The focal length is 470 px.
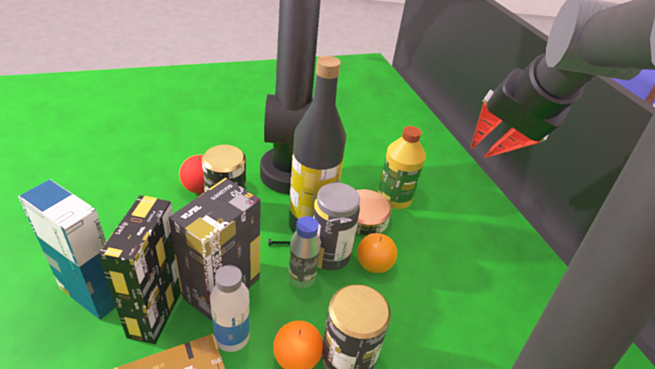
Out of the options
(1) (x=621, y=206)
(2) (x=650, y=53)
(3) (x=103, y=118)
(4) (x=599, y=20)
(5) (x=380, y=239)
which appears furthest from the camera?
(3) (x=103, y=118)

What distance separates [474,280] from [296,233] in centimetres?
30.4

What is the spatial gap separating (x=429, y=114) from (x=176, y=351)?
0.774m

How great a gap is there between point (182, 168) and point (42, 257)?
0.244 m

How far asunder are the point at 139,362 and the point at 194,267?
5.00 inches

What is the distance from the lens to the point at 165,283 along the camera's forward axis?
23.74 inches

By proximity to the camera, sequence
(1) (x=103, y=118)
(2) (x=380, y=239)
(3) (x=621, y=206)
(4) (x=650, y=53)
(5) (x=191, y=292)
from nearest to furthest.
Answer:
(3) (x=621, y=206) → (4) (x=650, y=53) → (5) (x=191, y=292) → (2) (x=380, y=239) → (1) (x=103, y=118)

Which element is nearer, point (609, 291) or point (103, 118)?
point (609, 291)

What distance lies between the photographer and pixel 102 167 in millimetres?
854

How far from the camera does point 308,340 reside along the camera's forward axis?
57.4cm

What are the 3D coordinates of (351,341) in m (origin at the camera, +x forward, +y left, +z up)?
(0.535, -0.027, -0.179)

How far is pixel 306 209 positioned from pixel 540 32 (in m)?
0.542

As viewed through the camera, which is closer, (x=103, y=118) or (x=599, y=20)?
(x=599, y=20)

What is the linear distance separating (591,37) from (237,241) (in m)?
0.442

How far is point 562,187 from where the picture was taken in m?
0.839

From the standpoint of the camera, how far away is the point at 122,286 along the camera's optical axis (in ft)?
1.749

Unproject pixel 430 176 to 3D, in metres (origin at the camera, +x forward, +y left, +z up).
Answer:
(0.930, -0.204, 0.015)

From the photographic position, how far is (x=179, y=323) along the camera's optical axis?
63.6cm

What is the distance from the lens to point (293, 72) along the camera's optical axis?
740 millimetres

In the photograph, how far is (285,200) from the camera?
2.749 ft

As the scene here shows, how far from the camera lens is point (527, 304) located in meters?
0.720

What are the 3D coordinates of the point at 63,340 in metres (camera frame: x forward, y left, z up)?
(0.602, 0.339, -0.200)

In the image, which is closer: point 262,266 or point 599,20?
point 599,20
